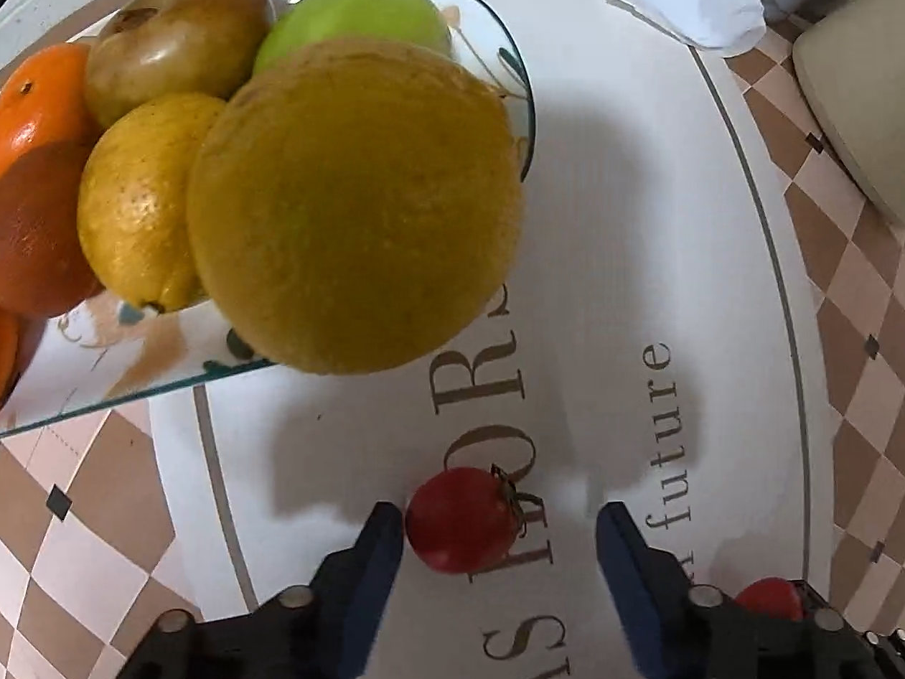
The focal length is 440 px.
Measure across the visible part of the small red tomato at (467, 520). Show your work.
Physical size ≈ 3.0 cm
Edges: (421, 485), (509, 552)
Size in pixels = sqrt((509 - 421)^2 + (552 - 485)^2) = 111 px
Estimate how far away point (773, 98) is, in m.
0.167
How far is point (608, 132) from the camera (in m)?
0.144
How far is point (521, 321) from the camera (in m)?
0.136
